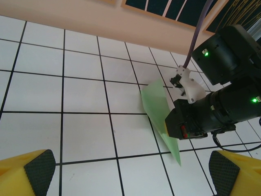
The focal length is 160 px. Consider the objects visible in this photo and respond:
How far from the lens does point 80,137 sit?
30.6 centimetres

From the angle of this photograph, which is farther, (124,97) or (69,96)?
(124,97)

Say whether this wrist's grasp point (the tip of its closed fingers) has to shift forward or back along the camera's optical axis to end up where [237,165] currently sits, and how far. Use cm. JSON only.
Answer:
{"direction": "back", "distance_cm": 2.3}

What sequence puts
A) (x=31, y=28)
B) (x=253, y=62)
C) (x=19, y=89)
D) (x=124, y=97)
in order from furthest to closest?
1. (x=31, y=28)
2. (x=124, y=97)
3. (x=19, y=89)
4. (x=253, y=62)

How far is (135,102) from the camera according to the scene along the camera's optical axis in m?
0.415

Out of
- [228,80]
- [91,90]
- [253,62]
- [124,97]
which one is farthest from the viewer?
[124,97]

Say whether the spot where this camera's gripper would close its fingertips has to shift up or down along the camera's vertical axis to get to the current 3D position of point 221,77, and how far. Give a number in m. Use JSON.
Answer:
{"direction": "up", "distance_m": 0.063}

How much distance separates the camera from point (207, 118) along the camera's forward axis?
9.88 inches

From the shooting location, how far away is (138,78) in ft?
1.562

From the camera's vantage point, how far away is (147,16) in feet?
1.765

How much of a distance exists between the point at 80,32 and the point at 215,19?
19.72 inches

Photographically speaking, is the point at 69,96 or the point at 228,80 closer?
the point at 228,80

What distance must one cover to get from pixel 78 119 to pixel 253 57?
299mm

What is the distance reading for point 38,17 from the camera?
1.508 ft

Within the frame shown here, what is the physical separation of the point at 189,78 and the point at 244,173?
258 mm

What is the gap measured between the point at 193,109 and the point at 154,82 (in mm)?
223

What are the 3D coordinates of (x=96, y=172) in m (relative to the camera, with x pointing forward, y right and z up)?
(0.280, -0.057, -0.127)

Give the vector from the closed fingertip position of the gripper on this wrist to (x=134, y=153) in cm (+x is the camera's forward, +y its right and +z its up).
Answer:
(23.3, 0.7, -7.6)

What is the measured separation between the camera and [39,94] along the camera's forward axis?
328mm

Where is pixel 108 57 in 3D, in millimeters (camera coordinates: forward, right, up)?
(483, -64, 123)

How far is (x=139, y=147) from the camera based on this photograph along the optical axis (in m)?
0.340

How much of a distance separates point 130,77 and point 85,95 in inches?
6.08

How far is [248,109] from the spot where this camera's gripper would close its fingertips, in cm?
18.8

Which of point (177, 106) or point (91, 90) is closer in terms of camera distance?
point (177, 106)

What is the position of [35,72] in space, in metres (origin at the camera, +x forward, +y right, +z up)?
(0.355, -0.210, 0.058)

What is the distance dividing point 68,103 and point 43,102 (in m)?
0.049

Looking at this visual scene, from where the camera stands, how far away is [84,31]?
52.0 centimetres
